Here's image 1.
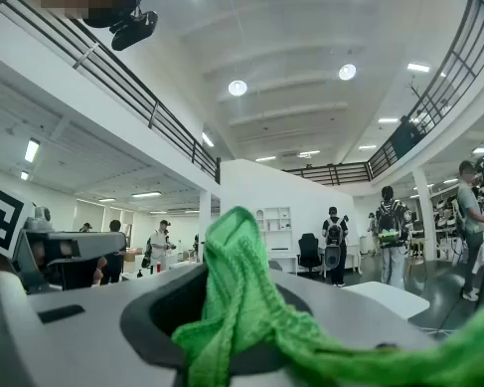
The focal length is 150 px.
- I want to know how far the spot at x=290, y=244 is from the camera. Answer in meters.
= 3.46
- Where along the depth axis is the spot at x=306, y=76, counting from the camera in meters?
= 3.54
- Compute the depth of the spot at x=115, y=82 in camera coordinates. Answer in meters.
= 1.33
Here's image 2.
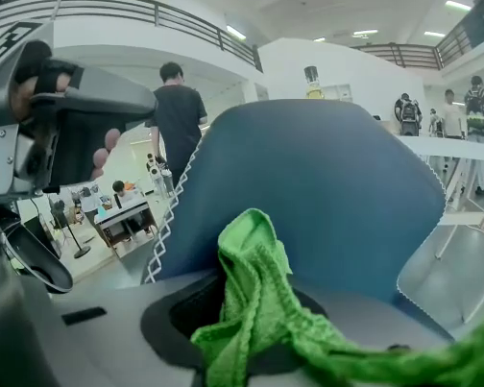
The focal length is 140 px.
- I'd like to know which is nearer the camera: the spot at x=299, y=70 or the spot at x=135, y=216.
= spot at x=135, y=216
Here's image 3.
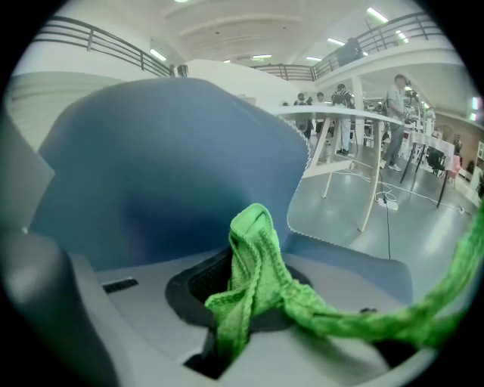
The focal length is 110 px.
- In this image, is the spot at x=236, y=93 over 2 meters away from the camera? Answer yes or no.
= yes
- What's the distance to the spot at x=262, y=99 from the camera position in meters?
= 2.69
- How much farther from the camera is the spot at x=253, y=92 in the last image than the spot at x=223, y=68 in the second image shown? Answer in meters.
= 0.54
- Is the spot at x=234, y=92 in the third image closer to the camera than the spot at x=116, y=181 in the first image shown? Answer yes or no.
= yes
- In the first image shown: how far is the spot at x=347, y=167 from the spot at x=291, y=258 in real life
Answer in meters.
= 3.88
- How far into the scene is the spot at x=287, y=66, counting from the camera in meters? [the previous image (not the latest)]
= 2.63
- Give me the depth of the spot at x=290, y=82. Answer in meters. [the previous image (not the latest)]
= 2.75
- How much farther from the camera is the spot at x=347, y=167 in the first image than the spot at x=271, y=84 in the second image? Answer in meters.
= 1.84
